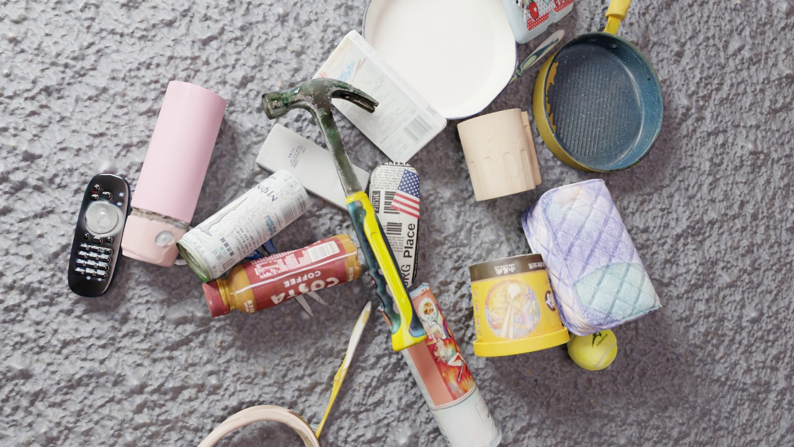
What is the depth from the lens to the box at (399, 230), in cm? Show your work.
Edge pixels: (408, 164), (408, 288)
Real size across the line of sight ~ 15.6 cm
Size in the image = 288 - 164 = 124 px
Focal length ~ 570 px
Depth = focal length * real size / size in the image = 570 * 15.6 / 124 = 71.7 cm
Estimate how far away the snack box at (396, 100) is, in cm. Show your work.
Edge pixels: (330, 53), (424, 146)
Real size across the line of sight ~ 16.1 cm
Size in the image = sqrt((424 - 330)**2 + (146 - 53)**2) = 132 px
Depth = focal length * real size / size in the image = 570 * 16.1 / 132 = 69.5 cm
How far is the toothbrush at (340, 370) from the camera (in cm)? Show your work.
Edge pixels: (369, 301), (316, 437)
Real size across the line of sight ~ 17.9 cm
Size in the image = sqrt((369 - 316)**2 + (437 - 301)**2) = 146 px
Depth = focal length * real size / size in the image = 570 * 17.9 / 146 = 69.9 cm
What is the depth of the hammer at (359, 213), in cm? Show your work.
Edge pixels: (290, 88), (424, 338)
Real size across the line of sight ~ 32.5 cm
Size in the image = sqrt((424 - 290)**2 + (338 - 88)**2) = 284 px
Depth = focal length * real size / size in the image = 570 * 32.5 / 284 = 65.2 cm
